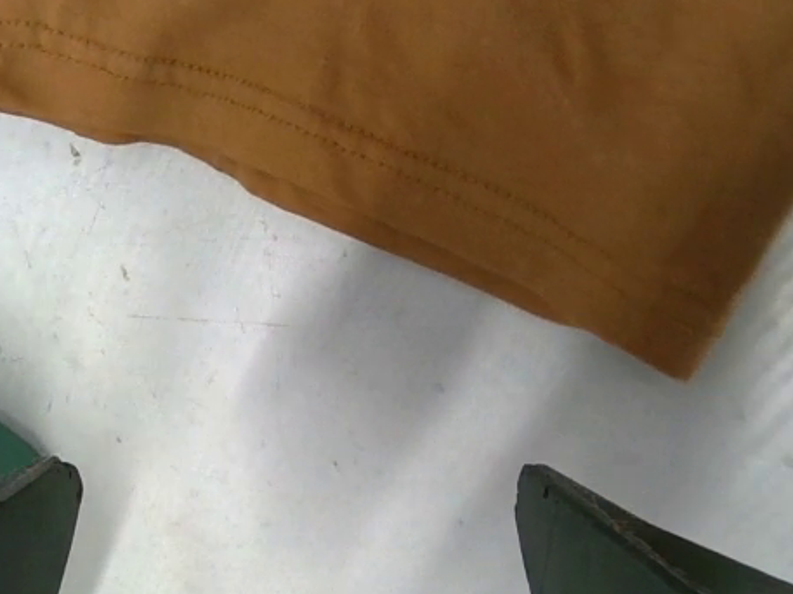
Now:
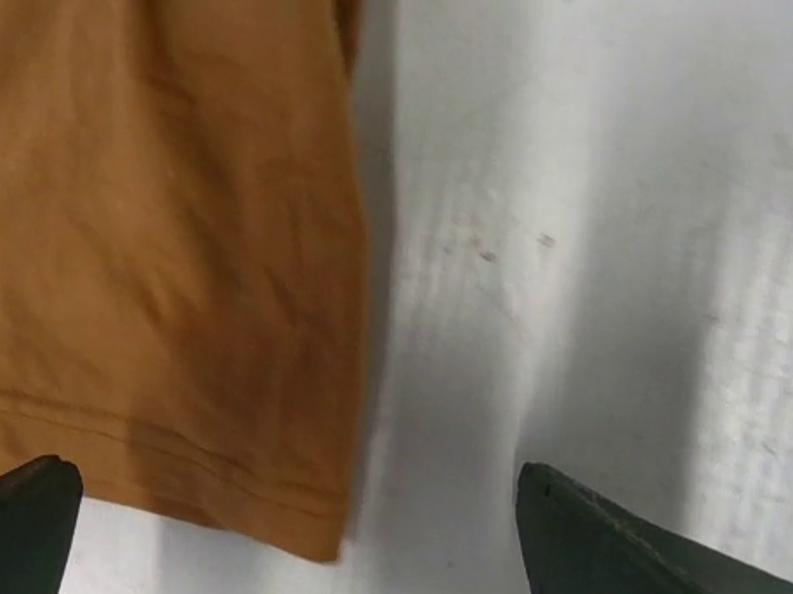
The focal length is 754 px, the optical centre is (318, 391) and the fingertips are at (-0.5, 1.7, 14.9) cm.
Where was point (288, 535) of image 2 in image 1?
[649, 343]
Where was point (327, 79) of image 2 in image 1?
out of view
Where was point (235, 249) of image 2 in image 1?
[693, 10]
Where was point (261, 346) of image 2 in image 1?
[698, 131]
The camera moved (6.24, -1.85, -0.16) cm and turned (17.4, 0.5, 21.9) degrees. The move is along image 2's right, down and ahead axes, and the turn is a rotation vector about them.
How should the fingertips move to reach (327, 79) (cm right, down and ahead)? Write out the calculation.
Match in image 1: out of view, so can't triangulate
Depth ~ 14.5 cm
Right of the camera = (x - centre x) * depth / focal length = (327 - 318) * 14.5 / 754 = 0.2 cm
Down from the camera = (y - centre y) * depth / focal length = (79 - 391) * 14.5 / 754 = -6.0 cm
Offset = (right, down, depth) - fingertips = (0.2, -6.0, 14.5) - (-0.5, 1.7, 14.9) = (0.7, -7.7, -0.4) cm
Between the fingers? no
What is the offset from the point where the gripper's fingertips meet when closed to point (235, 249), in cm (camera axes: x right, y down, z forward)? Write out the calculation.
Match in image 1: (693, 10)
Lens distortion: small
With the camera's turn undone = (693, 10) rotated by (-17.4, -0.5, -21.9) degrees = (533, 168)
Shift in x = 533 - 235 = 298 px
Pixels from centre = 533 - 318 = 215 px
Depth = (focal length * move right - pixels from centre * move ahead) / shift = (754 * 6.24 - 215 * (-0.16)) / 298 = (4704.96 - (-34.4)) / 298 = 4739.36 / 298 = 15.9 cm
Right of the camera = (x - centre x) * depth / focal length = (235 - 318) * 15.9 / 754 = -1.8 cm
Down from the camera = (y - centre y) * depth / focal length = (249 - 391) * 15.9 / 754 = -3.0 cm
Offset = (right, down, depth) - fingertips = (-1.8, -3.0, 15.9) - (-0.5, 1.7, 14.9) = (-1.3, -4.7, 1.0) cm
Between the fingers? no
